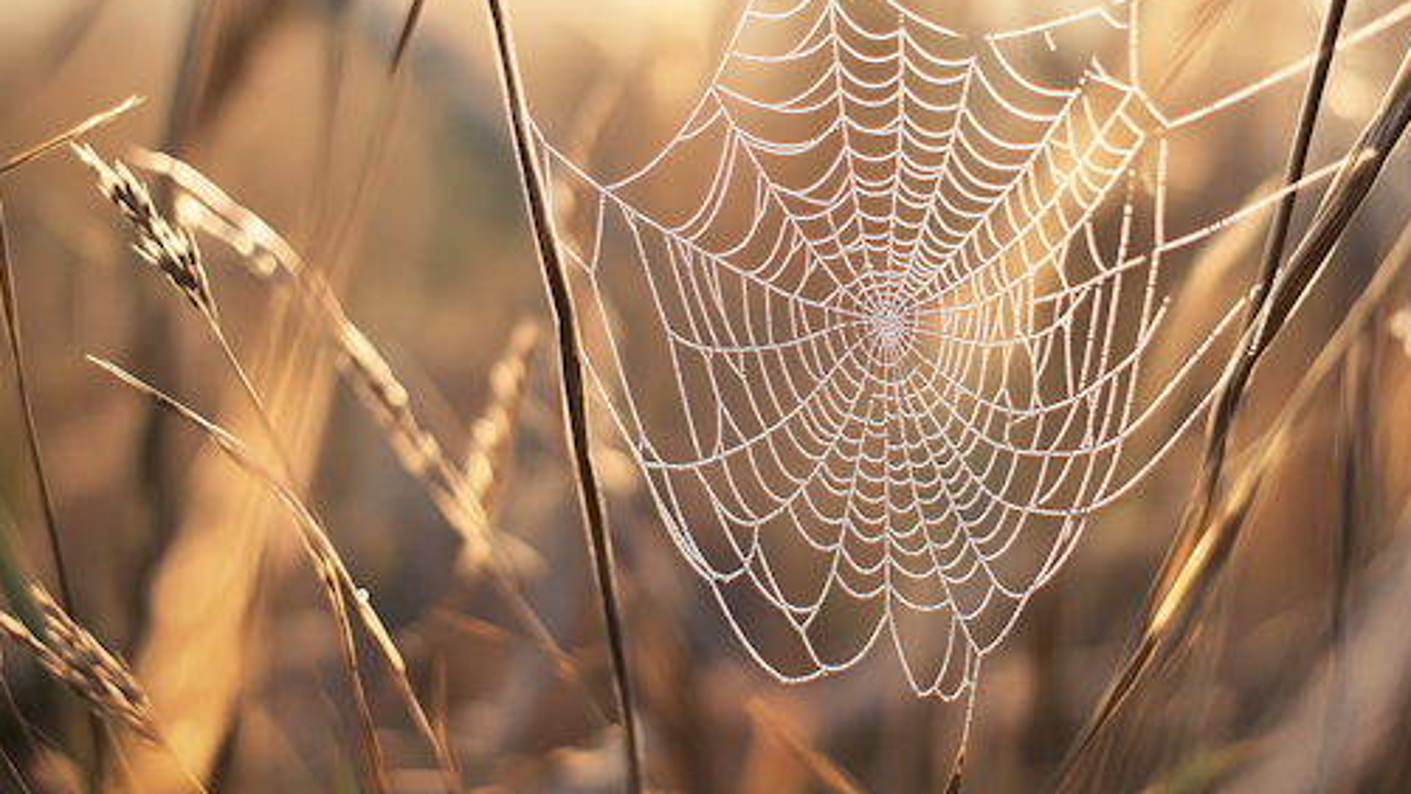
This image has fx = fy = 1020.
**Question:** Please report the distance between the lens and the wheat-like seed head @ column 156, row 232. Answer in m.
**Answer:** 0.233 m

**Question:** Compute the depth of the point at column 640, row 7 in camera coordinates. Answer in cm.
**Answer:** 32.0 cm

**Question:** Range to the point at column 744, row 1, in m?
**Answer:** 0.328 m

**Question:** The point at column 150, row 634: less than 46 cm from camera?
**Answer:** Yes

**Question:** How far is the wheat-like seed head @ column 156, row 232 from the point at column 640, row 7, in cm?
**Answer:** 15.2 cm

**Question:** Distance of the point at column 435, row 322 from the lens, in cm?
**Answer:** 33.2 cm

